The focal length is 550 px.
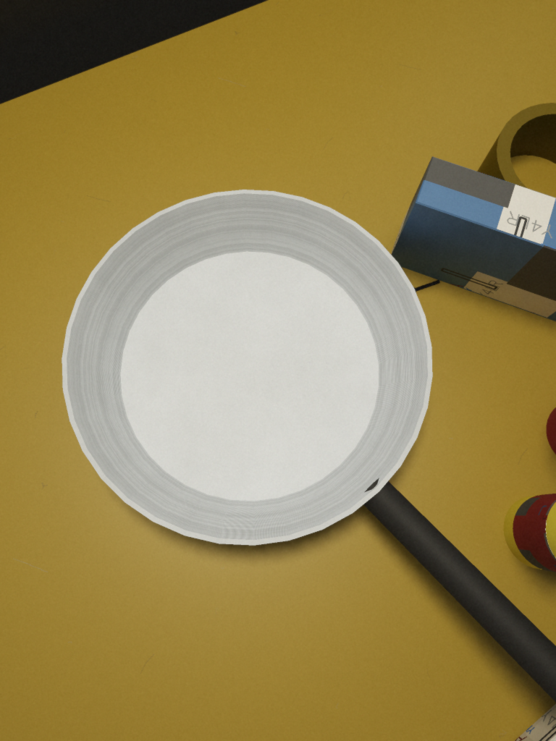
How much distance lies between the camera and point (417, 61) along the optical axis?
47.7 centimetres

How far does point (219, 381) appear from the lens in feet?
1.298

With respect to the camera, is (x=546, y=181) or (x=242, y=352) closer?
(x=242, y=352)

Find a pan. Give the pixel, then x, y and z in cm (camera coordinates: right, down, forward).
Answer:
[266,386], at (-0.9, 1.1, 39.5)

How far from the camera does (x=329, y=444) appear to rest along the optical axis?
0.385 m

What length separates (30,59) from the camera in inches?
19.42

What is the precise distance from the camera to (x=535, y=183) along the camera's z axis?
1.469 feet

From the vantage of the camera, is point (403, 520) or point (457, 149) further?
point (457, 149)

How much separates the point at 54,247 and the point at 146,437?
167 millimetres

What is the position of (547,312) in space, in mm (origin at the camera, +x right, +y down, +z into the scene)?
(199, -43, 408)

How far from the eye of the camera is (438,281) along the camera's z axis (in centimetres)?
42.0

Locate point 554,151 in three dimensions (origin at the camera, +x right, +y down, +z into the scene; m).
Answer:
(0.222, -0.176, 0.443)

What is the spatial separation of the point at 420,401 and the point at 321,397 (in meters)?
0.073

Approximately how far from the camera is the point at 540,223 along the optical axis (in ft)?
1.128

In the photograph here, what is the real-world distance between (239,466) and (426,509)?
0.131m

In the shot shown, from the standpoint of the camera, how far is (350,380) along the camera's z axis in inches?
15.66

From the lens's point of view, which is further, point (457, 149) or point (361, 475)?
point (457, 149)

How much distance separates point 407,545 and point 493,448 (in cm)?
10.9
